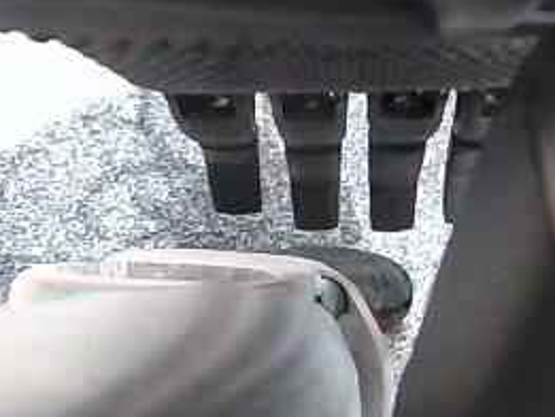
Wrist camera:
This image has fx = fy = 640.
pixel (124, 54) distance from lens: 77 mm
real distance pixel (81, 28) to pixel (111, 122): 431 mm
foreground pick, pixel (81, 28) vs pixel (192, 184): pixel (81, 28)
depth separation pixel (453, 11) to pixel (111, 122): 429 mm
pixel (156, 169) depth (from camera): 483 mm
